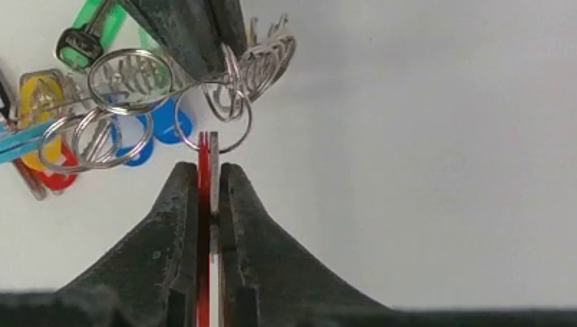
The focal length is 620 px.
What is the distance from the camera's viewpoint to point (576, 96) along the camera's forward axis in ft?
1.537

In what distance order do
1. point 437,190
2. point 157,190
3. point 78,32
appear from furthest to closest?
point 437,190 → point 157,190 → point 78,32

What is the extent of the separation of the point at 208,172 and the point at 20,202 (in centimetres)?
22.1

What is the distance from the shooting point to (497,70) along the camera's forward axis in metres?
0.437

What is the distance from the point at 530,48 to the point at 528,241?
13.7 centimetres

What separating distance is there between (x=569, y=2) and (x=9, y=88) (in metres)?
0.384

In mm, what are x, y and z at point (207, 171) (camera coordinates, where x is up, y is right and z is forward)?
(-2, -18, 136)

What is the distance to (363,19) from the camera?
38.9 cm

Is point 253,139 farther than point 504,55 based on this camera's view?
No

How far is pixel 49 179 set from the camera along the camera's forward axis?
32.1 centimetres

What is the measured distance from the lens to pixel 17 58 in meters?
0.306

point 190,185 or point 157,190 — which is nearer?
point 190,185

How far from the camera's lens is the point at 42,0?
1.009 ft

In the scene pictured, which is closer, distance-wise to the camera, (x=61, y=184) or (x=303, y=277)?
(x=303, y=277)

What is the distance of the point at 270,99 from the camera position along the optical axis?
37.0 centimetres

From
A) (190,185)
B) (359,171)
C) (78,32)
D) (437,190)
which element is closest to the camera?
(190,185)

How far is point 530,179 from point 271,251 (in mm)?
402

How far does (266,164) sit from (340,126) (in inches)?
2.15

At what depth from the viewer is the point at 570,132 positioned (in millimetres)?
470

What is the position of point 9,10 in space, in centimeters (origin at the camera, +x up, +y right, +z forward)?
(7.9, -14.6, 30.1)

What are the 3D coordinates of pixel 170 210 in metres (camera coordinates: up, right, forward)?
(-0.008, -0.022, 0.113)

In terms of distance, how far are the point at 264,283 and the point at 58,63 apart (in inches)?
10.63

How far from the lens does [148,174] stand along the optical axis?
344mm
